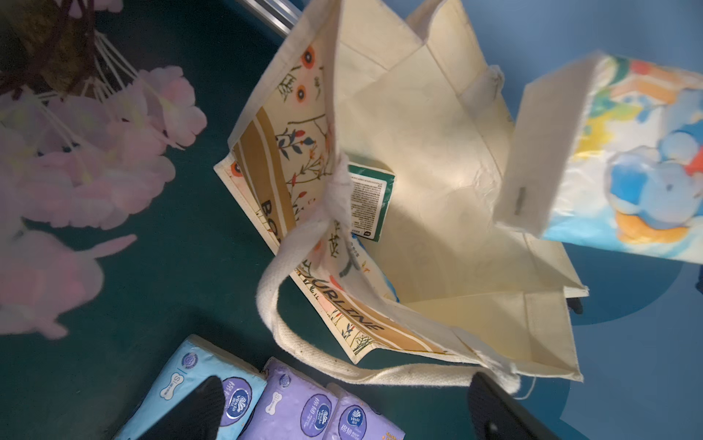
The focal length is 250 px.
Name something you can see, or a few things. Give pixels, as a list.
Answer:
- rope handle (305, 357)
- blue elephant (627, 159)

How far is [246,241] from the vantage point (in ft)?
1.151

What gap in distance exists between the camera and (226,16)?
0.383 m

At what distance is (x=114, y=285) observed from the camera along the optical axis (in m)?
0.272

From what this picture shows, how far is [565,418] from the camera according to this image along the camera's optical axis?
570mm

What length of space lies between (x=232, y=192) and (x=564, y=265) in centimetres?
40.6

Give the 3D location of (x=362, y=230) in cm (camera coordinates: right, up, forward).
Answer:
(2.0, -0.2, 35.2)

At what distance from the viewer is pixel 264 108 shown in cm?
19.3

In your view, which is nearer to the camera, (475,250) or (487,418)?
(487,418)

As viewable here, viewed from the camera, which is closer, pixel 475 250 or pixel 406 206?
pixel 475 250

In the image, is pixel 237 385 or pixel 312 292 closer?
pixel 237 385

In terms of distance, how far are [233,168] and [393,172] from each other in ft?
0.739

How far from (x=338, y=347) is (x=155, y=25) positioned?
50.4cm

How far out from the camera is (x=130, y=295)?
0.278m

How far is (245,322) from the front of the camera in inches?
13.22

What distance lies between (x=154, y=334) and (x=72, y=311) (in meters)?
0.076

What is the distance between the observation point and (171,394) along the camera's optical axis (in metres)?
0.240

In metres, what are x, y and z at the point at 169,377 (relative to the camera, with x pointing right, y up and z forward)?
(-0.177, -0.137, 0.242)
